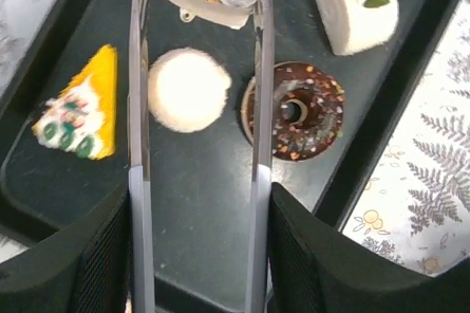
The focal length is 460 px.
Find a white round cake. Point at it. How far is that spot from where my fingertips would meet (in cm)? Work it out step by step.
Where the fingertips would meet: pixel (203, 187), depth: about 14.9 cm
White round cake: pixel (188, 90), depth: about 29.5 cm
Ahead = object depth - fingertip depth = 29.5 - 14.9 = 14.6 cm
Right of the fingertips: about -1.2 cm
Down from the fingertips: about -4.4 cm
Straight-line distance = sqrt(ahead^2 + right^2 + down^2) = sqrt(14.6^2 + (-1.2)^2 + (-4.4)^2) = 15.3 cm
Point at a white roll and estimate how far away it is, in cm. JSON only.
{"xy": [357, 3], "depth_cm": 28.5}
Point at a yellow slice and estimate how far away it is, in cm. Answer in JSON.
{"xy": [77, 109], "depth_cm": 27.9}
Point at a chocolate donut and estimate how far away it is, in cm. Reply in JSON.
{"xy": [297, 111], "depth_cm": 31.6}
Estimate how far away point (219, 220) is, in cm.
32.5
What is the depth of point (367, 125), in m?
0.328
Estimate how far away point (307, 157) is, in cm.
30.2
